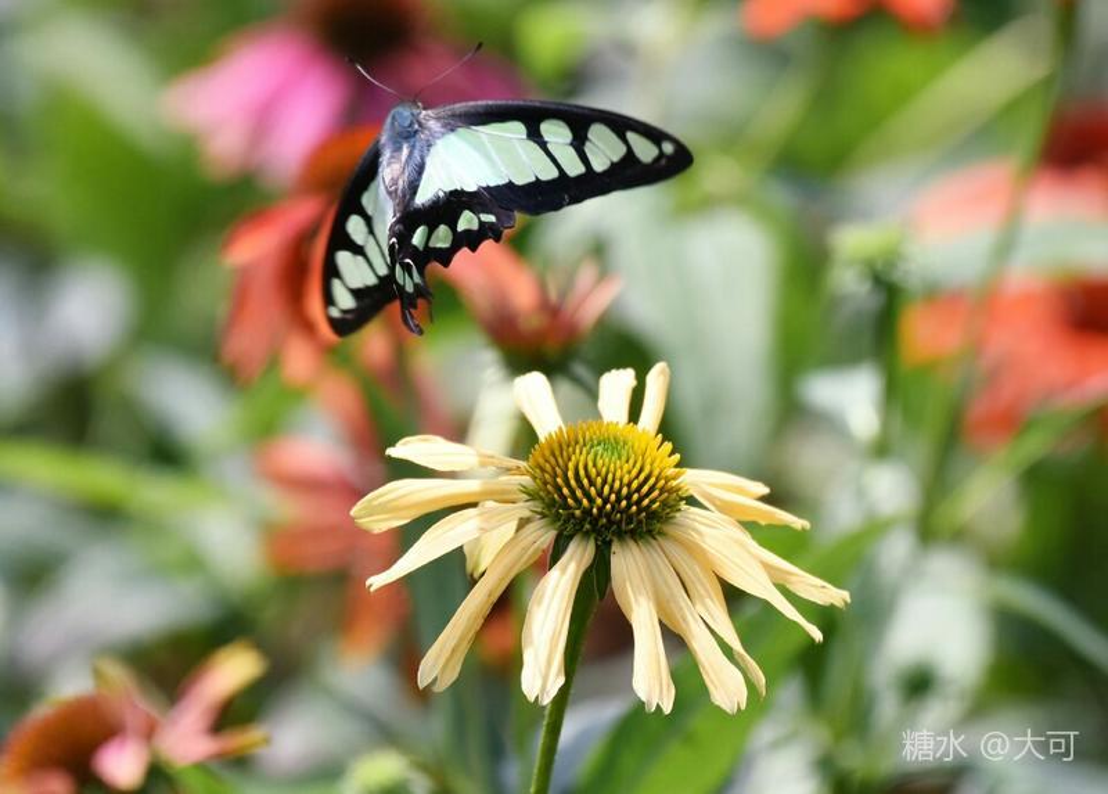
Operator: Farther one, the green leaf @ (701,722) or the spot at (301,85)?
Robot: The spot at (301,85).
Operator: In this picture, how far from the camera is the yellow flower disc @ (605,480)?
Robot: 390 millimetres.
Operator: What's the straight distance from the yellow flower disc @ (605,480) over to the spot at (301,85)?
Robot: 327 millimetres.
